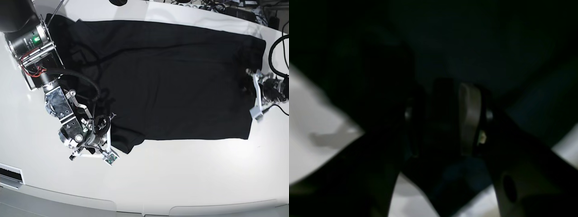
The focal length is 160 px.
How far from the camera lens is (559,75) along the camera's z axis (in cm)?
14.0

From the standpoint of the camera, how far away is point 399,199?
212 mm

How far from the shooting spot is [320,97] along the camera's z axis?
15.5cm

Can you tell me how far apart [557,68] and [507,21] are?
6.3 cm

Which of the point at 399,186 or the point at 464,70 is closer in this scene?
the point at 464,70

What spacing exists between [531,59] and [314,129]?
218 millimetres

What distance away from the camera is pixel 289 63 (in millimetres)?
141

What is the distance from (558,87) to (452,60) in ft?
0.336

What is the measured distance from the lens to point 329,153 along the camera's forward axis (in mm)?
183

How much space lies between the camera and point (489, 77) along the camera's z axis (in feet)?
0.460

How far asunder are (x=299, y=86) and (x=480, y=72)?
0.533 ft

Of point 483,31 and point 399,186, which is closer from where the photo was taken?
point 483,31

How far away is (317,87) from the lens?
147 millimetres

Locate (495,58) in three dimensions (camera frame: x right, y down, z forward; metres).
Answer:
(0.053, -0.043, 0.136)

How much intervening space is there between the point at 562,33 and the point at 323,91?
210 millimetres

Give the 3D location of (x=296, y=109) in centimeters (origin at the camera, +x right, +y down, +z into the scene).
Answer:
(-13.1, 0.1, 16.7)

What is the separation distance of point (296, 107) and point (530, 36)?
0.732 feet

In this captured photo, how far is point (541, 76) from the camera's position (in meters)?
0.140

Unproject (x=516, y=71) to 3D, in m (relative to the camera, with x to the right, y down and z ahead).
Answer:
(0.073, -0.033, 0.138)

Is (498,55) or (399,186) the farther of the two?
(399,186)

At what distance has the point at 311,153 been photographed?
7.25 inches
